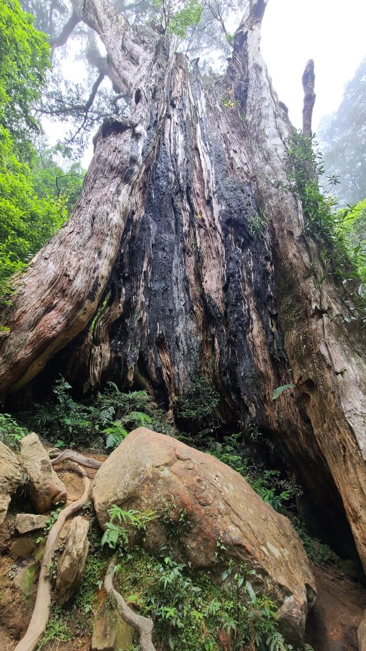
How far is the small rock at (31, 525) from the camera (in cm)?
260.5
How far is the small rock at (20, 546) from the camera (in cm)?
250.6
